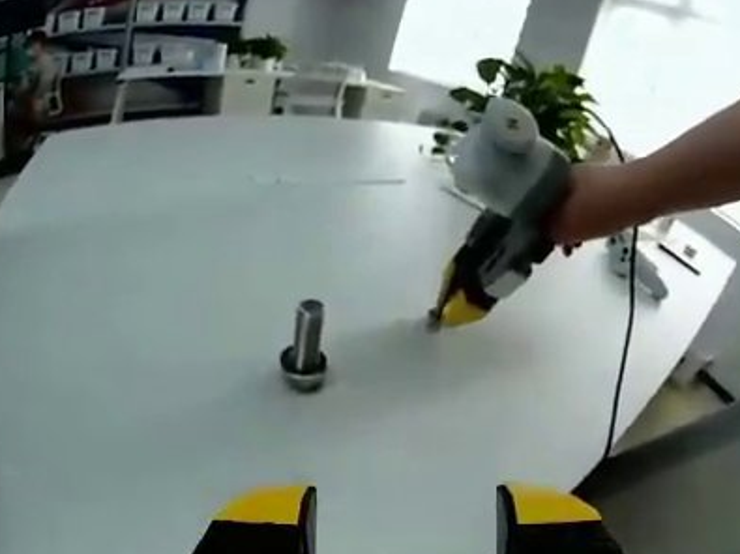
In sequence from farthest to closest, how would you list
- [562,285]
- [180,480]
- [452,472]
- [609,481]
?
[562,285] → [609,481] → [452,472] → [180,480]

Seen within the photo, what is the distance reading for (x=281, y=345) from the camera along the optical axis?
0.318 metres

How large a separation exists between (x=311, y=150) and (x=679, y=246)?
45.40 inches

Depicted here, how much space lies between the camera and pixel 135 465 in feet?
0.645

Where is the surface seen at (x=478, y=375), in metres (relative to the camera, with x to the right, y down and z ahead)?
(0.095, 0.086, 0.331)

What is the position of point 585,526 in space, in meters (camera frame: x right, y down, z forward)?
(0.050, 0.059, 0.070)

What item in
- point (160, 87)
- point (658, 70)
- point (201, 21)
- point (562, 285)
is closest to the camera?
point (562, 285)

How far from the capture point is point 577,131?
37.77 inches

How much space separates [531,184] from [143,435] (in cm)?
31.2

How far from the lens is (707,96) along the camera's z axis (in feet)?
5.277

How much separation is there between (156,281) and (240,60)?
135.70 inches

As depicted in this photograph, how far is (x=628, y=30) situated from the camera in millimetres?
1928

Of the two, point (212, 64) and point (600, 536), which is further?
point (212, 64)

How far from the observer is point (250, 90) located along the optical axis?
107.36 inches

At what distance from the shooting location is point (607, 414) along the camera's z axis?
31.1 centimetres

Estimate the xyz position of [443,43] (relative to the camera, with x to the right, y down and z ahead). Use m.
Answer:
(0.674, -2.351, 3.431)

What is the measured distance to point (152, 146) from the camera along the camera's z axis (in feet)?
2.349

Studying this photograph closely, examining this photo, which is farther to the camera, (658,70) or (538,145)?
(658,70)

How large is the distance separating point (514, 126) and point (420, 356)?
0.674ft

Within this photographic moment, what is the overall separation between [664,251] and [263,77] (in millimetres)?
2860

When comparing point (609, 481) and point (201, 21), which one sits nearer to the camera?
point (609, 481)

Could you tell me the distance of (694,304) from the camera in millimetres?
622

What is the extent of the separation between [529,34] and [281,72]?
2.014 meters
